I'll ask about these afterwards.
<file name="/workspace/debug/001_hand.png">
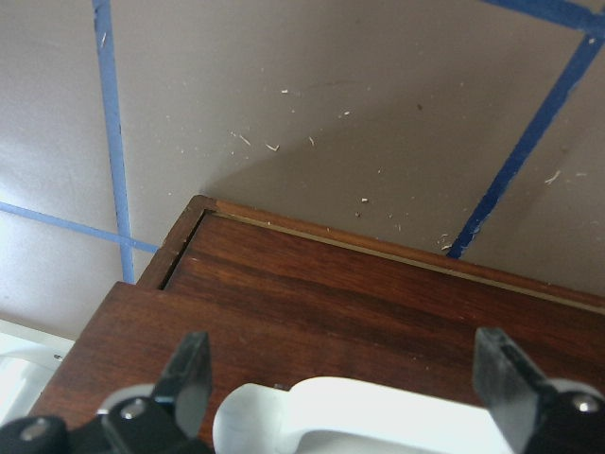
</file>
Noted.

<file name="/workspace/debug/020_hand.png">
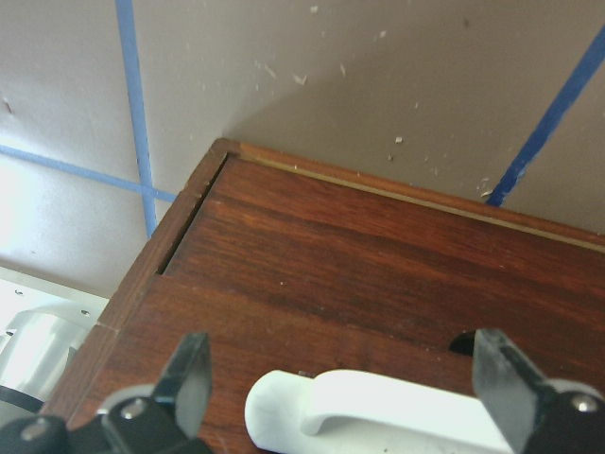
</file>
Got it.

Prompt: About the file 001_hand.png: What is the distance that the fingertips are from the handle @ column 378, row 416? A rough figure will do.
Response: 5 cm

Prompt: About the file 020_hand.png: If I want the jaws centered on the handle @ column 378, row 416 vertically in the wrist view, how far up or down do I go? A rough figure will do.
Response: down: 4 cm

